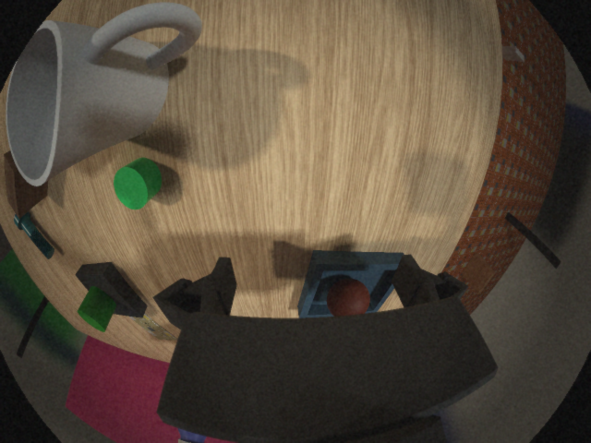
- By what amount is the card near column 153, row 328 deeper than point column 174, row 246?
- 8.1 centimeters
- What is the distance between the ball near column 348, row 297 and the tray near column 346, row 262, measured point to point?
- 3.0 centimeters
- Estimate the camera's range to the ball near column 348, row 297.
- 15.1 centimeters
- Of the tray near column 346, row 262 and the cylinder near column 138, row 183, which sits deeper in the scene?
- the tray
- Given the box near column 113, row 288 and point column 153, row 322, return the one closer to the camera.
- the box near column 113, row 288
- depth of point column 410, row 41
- 7.7 centimeters
